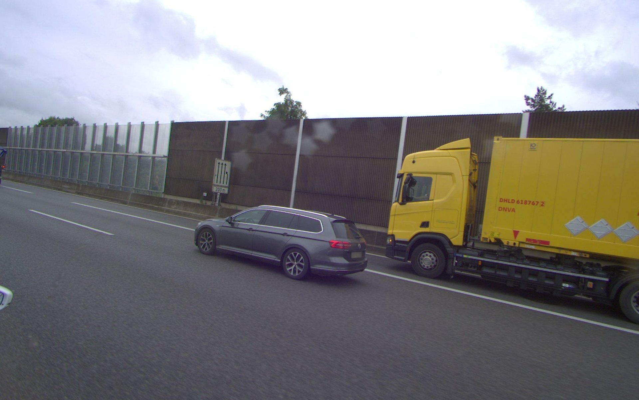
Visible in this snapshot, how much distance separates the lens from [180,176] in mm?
23921

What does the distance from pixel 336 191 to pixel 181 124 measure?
13884 millimetres

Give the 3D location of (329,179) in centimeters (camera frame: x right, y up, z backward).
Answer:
(48, 155, -1769)

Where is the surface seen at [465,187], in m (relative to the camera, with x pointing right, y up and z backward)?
(4.05, 0.59, -9.19)

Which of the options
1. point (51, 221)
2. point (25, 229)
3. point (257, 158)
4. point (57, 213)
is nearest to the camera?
point (25, 229)

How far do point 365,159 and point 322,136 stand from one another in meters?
2.89

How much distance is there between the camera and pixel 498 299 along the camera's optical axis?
785 centimetres

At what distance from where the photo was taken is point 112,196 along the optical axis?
25.5 meters

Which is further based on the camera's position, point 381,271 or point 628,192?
point 628,192

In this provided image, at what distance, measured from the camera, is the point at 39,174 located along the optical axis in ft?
123

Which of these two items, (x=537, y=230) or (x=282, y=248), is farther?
(x=537, y=230)

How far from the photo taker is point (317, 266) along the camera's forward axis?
21.8ft

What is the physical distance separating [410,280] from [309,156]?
1110 centimetres

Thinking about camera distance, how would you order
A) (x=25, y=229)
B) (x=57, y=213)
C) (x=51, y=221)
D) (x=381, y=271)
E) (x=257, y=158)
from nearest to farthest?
(x=381, y=271) → (x=25, y=229) → (x=51, y=221) → (x=57, y=213) → (x=257, y=158)

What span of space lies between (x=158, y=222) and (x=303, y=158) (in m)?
8.17

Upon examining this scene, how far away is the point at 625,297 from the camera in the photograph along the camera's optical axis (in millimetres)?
7335

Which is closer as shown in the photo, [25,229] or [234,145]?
[25,229]

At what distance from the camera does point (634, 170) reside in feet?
24.2

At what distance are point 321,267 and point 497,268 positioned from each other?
17.0ft

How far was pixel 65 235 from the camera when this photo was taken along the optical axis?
27.2ft

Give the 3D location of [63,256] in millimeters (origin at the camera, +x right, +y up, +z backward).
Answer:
(-4802, -846, -6134)

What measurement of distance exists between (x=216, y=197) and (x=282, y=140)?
6154 millimetres

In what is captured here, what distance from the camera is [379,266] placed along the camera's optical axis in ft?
20.4
